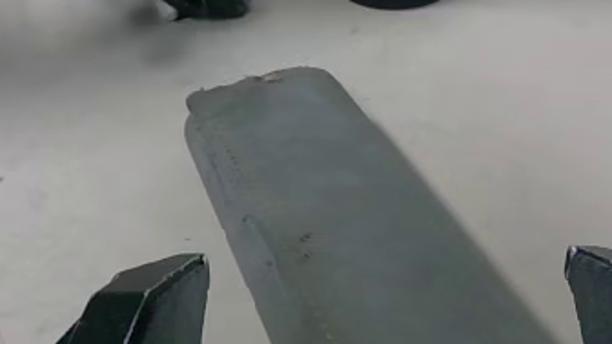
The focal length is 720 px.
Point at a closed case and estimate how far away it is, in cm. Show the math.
Position in the image: (368, 292)
Edge pixels: (272, 343), (482, 251)
Apparent size = √((482 − 272)² + (343 − 251)²) = 229 px
Actual size ≈ 5.5 cm
Depth = focal length × actual size ÷ apparent size = 720 × 5.5 ÷ 229 = 17.3 cm
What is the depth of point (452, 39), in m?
0.292
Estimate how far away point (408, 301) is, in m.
0.163
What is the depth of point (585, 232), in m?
0.210
